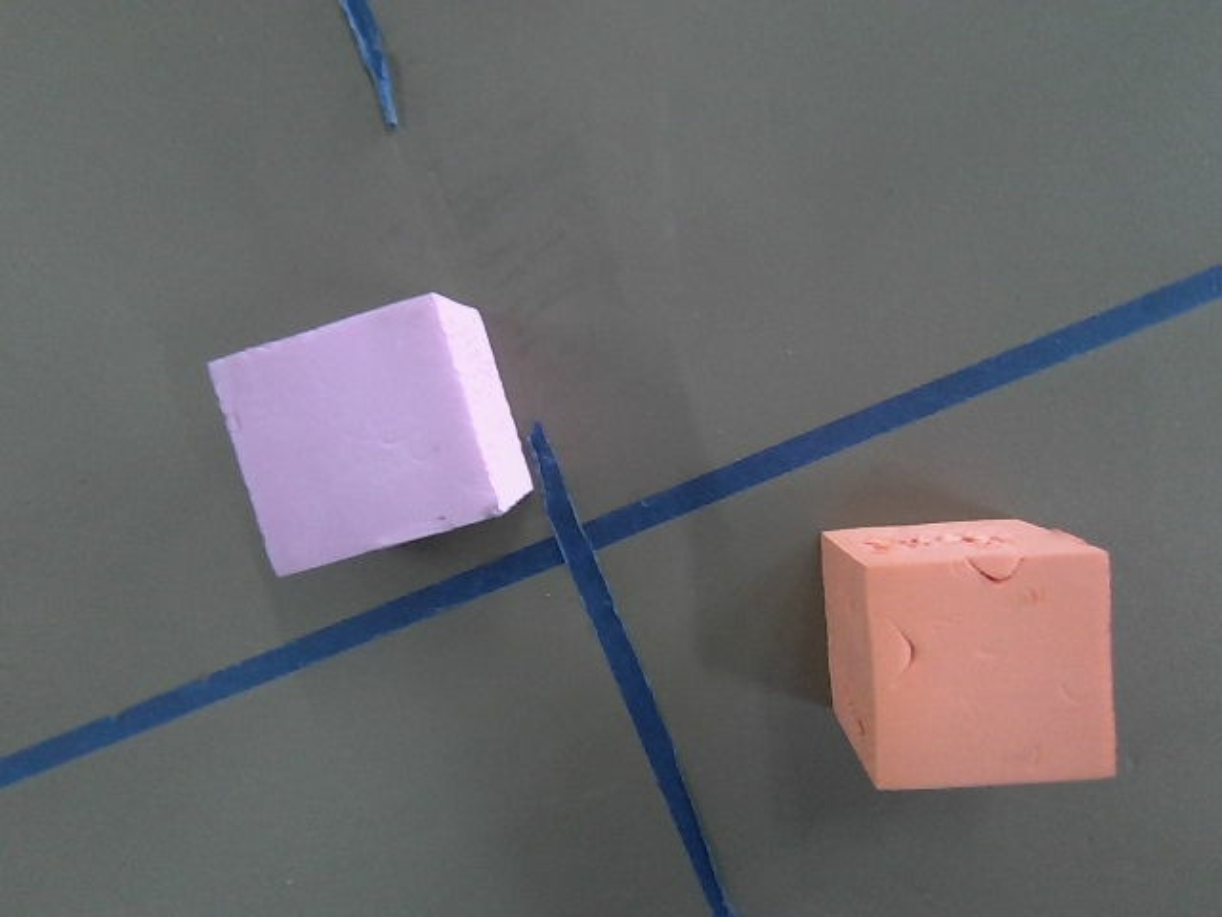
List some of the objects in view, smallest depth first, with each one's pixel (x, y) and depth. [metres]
- pink foam block: [970, 652], 0.217 m
- pink foam block: [352, 436], 0.223 m

